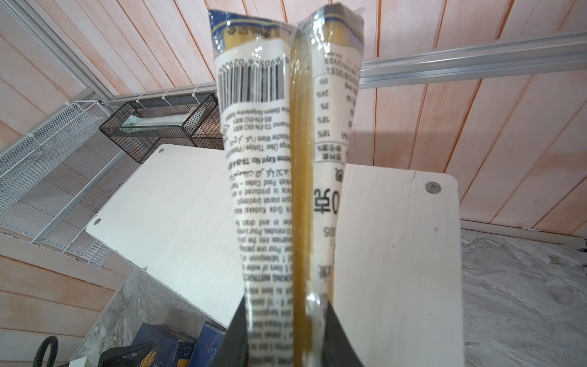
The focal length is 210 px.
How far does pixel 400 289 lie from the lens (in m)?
0.162

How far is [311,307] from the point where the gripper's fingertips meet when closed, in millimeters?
41

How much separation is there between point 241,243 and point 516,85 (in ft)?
1.447

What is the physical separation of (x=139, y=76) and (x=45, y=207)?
43.5 centimetres

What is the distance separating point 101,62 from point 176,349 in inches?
28.30

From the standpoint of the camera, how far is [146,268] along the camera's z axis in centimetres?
25.7

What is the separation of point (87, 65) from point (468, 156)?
0.976 meters

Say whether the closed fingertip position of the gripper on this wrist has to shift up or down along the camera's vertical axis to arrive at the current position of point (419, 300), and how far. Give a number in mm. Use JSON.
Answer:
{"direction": "down", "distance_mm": 35}

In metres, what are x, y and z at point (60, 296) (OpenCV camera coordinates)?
(-0.659, 0.331, 0.617)

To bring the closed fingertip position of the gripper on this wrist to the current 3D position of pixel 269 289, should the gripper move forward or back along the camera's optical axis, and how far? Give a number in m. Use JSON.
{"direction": "back", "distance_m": 0.040}

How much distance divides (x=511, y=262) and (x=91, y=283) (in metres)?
1.145

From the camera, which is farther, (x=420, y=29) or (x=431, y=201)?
(x=420, y=29)

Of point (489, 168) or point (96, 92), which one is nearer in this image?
point (489, 168)

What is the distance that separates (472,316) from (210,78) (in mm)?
716

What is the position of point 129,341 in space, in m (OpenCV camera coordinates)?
(-0.416, 0.423, 0.571)

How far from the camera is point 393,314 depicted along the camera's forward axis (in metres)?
0.154

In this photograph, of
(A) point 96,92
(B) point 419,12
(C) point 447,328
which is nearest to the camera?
(C) point 447,328

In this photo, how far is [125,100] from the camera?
1.970ft

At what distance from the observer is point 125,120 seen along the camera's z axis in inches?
21.29

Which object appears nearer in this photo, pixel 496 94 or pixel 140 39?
pixel 496 94

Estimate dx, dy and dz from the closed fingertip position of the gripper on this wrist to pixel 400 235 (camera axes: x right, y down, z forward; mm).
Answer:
(111, -3, 92)

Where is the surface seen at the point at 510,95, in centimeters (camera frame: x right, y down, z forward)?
(34.0, -11.6, 30.1)

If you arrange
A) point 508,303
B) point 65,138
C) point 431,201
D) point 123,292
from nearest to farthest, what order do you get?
point 431,201
point 508,303
point 65,138
point 123,292

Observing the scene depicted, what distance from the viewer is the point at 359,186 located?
0.229 meters

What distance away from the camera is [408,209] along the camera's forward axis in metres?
0.197

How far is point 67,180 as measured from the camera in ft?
1.983

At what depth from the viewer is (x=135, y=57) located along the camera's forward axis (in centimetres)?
51.4
